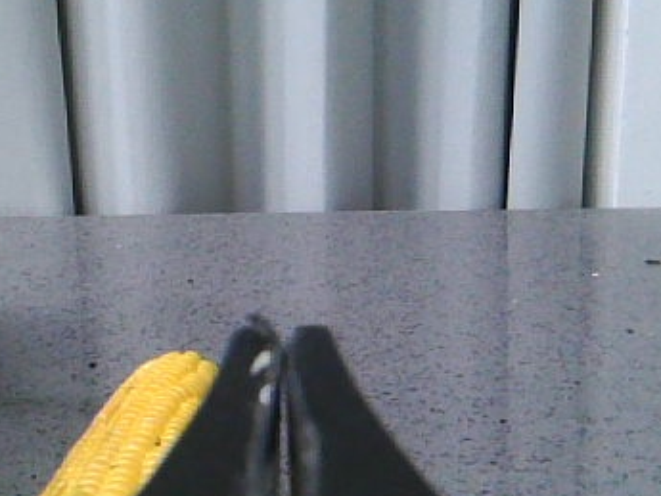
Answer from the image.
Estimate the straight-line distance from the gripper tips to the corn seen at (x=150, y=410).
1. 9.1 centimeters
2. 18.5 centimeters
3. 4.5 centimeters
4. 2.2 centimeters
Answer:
2
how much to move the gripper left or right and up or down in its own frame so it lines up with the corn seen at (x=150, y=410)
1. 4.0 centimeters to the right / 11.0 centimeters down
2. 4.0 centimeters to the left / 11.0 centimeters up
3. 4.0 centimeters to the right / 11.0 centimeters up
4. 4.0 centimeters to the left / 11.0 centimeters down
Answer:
4
